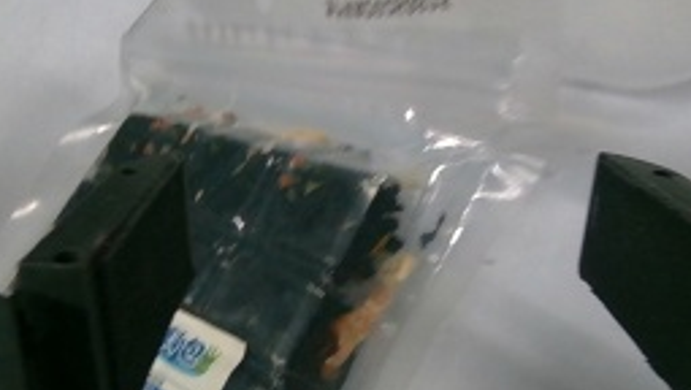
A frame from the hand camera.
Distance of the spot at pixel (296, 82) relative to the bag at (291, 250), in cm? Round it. approximately 8 cm
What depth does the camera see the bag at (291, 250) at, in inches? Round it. approximately 6 in
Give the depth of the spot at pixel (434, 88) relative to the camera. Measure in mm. approximately 180 mm
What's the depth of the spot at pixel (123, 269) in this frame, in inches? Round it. approximately 3 in
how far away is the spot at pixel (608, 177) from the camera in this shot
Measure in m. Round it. approximately 0.09 m
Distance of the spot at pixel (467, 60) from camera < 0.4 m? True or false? true
